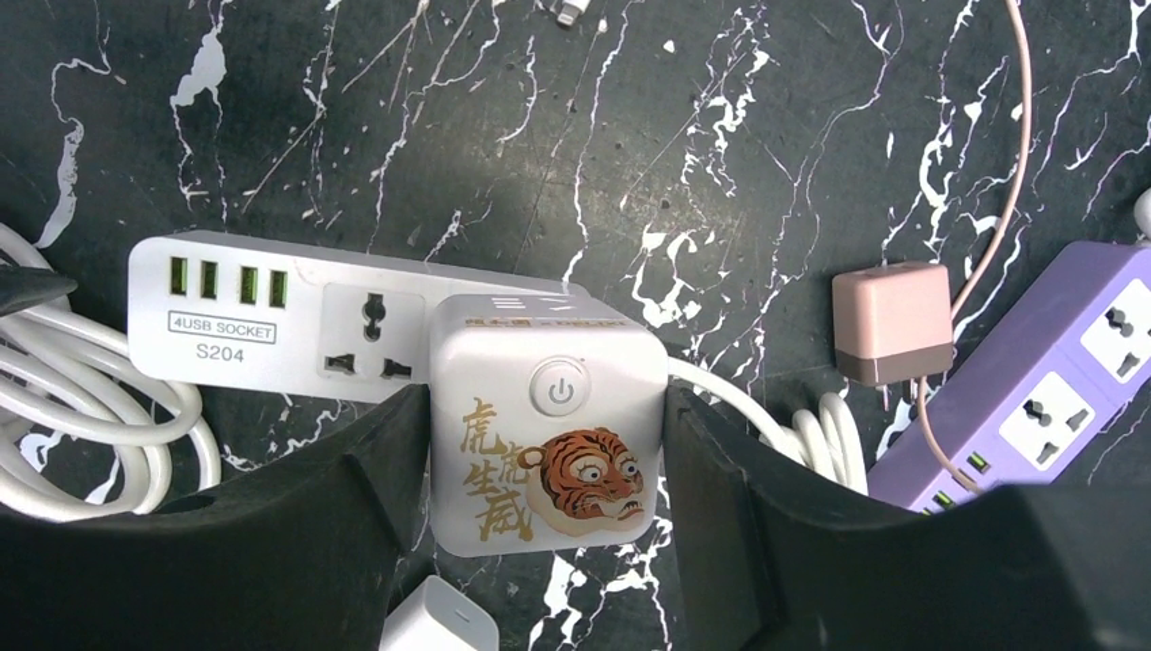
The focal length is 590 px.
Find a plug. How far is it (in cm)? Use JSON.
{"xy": [889, 299], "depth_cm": 23.2}
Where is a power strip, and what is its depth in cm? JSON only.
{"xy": [1056, 369], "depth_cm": 24.4}
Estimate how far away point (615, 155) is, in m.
0.231
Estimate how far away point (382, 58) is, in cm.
21.2
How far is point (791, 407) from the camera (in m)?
0.265
